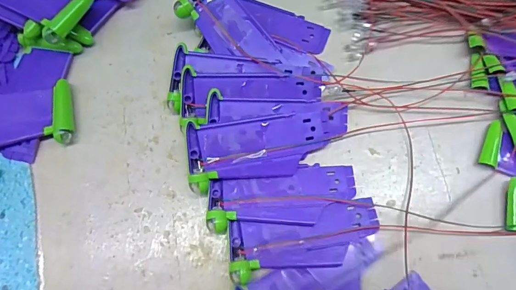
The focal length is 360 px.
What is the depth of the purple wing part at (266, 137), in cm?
22.7
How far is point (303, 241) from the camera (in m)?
0.21
